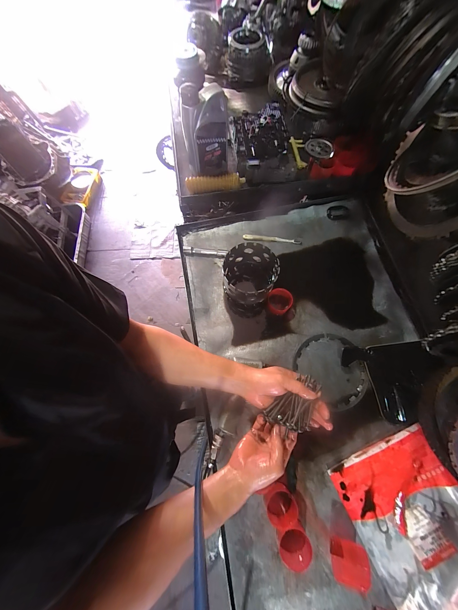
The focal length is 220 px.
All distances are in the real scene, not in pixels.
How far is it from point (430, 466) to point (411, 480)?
0.182ft

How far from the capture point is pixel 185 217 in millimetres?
729

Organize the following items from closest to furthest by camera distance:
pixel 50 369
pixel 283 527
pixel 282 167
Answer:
pixel 50 369, pixel 283 527, pixel 282 167

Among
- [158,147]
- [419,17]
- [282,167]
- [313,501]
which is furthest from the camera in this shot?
[158,147]

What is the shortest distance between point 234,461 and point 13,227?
1.483 feet

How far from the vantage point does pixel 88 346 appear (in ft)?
0.820

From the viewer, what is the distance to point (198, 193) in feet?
2.247

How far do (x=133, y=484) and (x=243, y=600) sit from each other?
42.2 cm

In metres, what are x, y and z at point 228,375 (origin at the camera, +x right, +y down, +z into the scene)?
(0.000, 0.134, 0.414)

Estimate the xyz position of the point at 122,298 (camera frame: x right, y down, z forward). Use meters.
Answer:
(-0.189, -0.011, 0.385)

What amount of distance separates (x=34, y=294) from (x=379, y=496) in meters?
0.742

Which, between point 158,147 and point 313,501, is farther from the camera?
point 158,147

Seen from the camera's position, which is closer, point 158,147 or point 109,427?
point 109,427

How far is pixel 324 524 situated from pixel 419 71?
0.825 meters

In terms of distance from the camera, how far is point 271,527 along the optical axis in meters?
0.481

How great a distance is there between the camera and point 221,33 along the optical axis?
1154 mm

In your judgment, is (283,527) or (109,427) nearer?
(109,427)

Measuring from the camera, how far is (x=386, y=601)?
17.10 inches

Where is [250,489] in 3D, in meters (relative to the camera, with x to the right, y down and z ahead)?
(0.035, 0.300, 0.355)

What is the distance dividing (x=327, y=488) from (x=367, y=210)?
0.770 meters

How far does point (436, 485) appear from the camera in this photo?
1.616 feet

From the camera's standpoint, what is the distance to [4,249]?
0.634 feet

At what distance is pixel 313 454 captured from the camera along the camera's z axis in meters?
0.529
